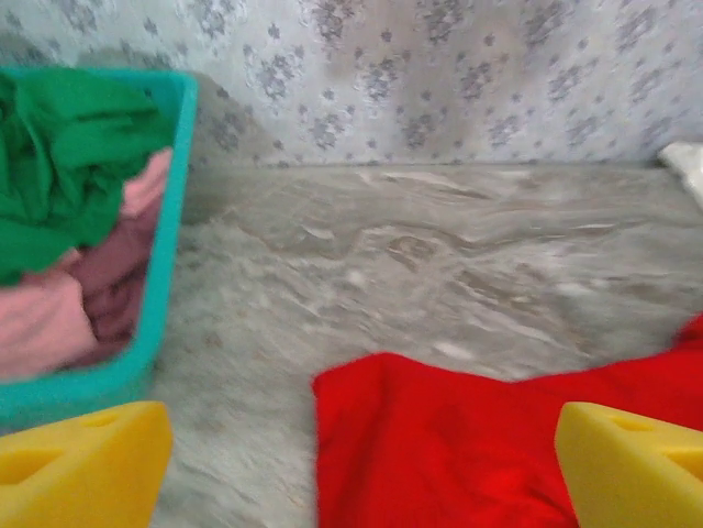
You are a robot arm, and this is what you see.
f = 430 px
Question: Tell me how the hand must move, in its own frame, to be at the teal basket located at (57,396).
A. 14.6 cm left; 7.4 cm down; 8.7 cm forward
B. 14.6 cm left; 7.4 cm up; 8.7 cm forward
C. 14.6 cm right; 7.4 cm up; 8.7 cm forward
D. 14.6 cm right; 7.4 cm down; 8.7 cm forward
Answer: A

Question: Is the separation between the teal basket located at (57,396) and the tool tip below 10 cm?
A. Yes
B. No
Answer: B

